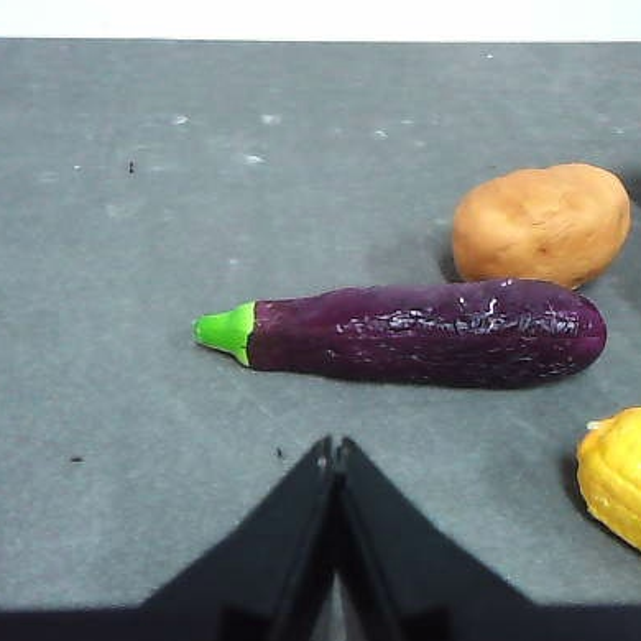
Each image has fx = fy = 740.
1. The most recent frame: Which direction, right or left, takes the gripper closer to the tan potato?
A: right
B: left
A
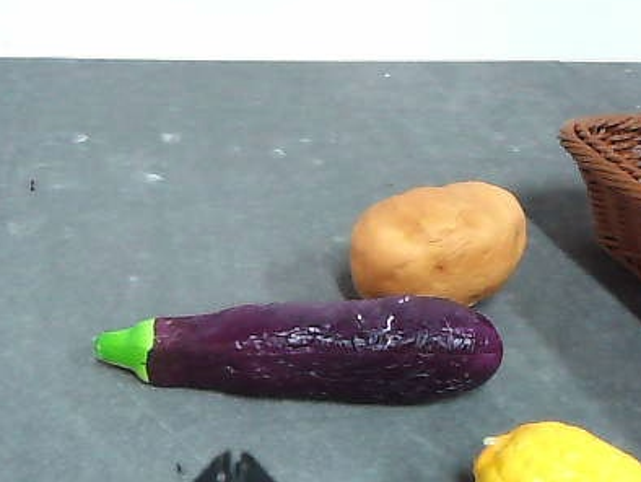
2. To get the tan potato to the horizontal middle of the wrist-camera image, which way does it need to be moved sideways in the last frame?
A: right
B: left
B
